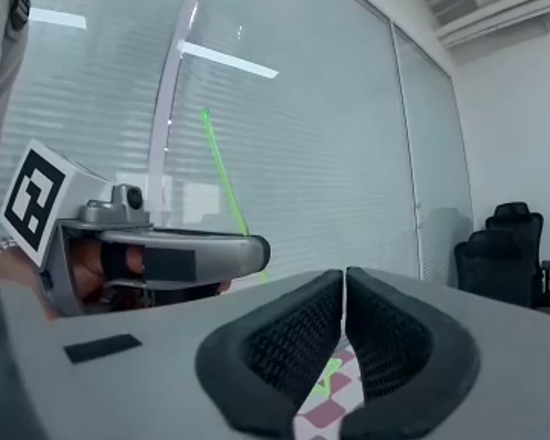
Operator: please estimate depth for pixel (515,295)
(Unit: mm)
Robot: ~866 millimeters
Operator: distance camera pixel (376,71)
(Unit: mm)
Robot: ~871 millimeters
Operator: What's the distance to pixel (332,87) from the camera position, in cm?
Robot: ~74.0 centimeters
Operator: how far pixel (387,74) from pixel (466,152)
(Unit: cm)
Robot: ~135.0 centimeters
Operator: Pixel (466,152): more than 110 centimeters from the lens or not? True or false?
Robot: true
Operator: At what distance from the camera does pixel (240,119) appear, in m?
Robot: ~0.595 meters
